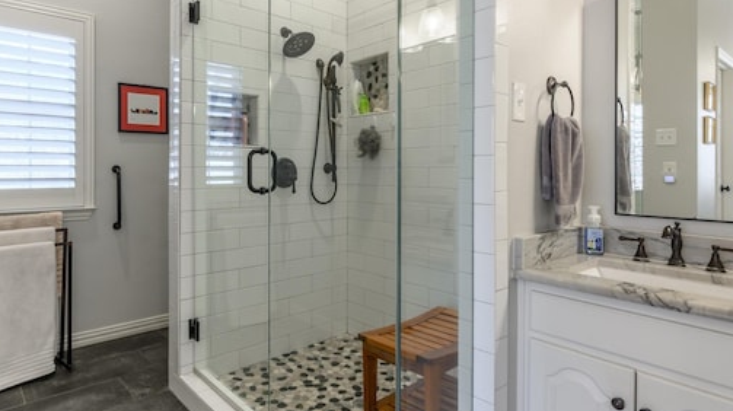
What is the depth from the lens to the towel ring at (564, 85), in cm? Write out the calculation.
Opposite edges: (549, 76), (573, 116)
Real span parallel to the image plane ≈ 18.3 cm
Apparent span = √((573 − 549)² + (116 − 76)²) = 47 px
Focal length ≈ 440 px
Depth = focal length × real span / apparent span = 440 × 18.3 / 47 = 171.3 cm
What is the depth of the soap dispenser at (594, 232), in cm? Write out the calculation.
Opposite edges: (593, 205), (593, 254)
Real span parallel to the image plane ≈ 20.5 cm
Apparent span = 254 − 205 = 49 px
Depth = focal length × real span / apparent span = 440 × 20.5 / 49 = 184.1 cm
